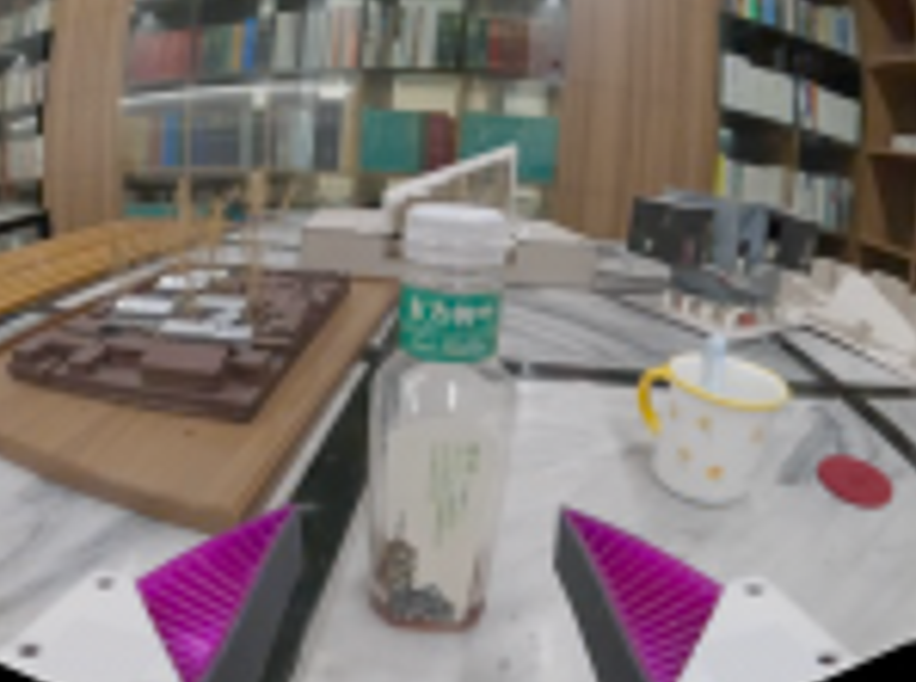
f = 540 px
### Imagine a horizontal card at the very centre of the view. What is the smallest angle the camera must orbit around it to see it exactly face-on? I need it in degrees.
About 70 deg.

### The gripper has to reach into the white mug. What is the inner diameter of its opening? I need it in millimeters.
About 84mm.

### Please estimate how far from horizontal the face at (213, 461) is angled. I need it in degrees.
About 1 deg.

